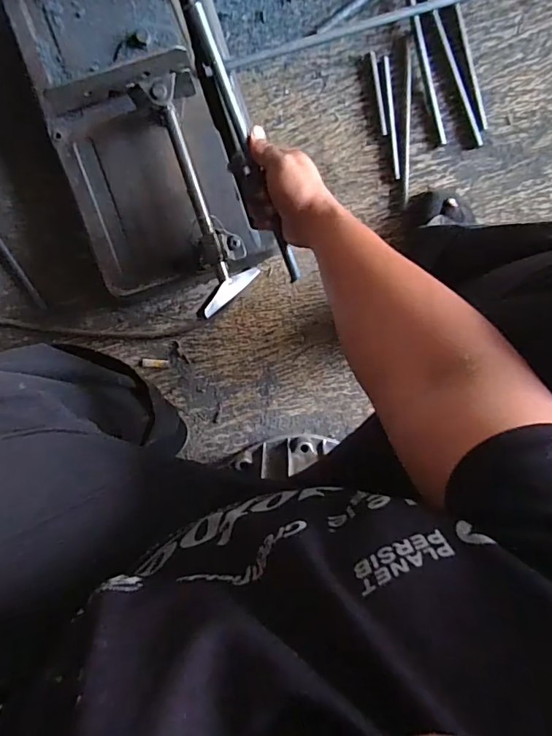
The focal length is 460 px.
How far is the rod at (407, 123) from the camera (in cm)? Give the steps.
Opposite edges: (409, 41), (405, 206)
Real size ≈ 23.8 cm
Size in pixels = √((409 - 405)² + (206 - 41)²) = 165 px
Distance from the camera = focal length × real size / size in pixels = 460 × 23.8 / 165 = 66.4 cm
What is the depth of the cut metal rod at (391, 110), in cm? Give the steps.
Opposite edges: (385, 56), (398, 180)
Real size ≈ 17.8 cm
Size in pixels = √((398 - 385)² + (180 - 56)²) = 125 px
Distance from the camera = focal length × real size / size in pixels = 460 × 17.8 / 125 = 65.5 cm
